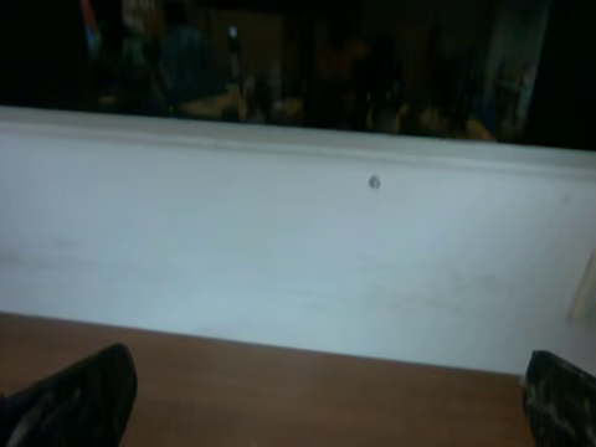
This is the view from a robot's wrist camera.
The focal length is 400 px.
A string stretched from pixel (185, 188) to pixel (512, 82) would measure 510 mm.
Along the depth axis, pixel (185, 188) lies beyond pixel (512, 82) by 98 mm.
Pixel (374, 188) lies at roughly 590 mm from the camera.
The camera is separated from pixel (344, 348) by 724 mm.
The actual distance between pixel (524, 193) and pixel (523, 181) is close to 17 mm.
